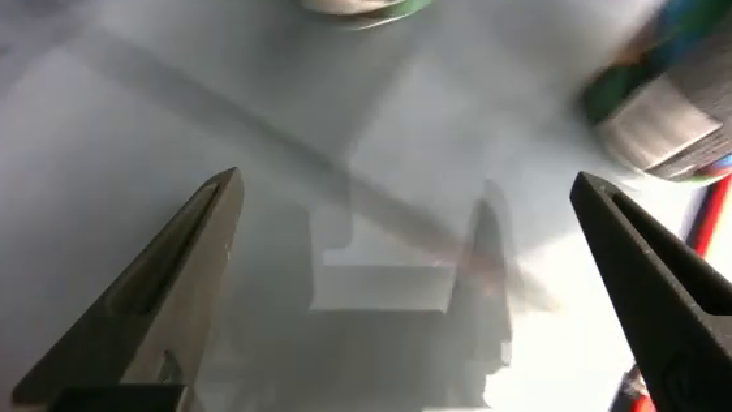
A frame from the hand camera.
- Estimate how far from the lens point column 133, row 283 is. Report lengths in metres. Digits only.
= 0.083
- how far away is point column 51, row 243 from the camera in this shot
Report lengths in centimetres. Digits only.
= 18.3
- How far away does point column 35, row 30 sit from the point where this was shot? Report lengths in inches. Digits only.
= 8.1
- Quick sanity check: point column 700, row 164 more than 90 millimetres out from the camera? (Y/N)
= Y.
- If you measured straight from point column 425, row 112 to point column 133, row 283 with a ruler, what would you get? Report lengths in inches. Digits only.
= 5.7
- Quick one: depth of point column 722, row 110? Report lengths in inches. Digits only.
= 5.3
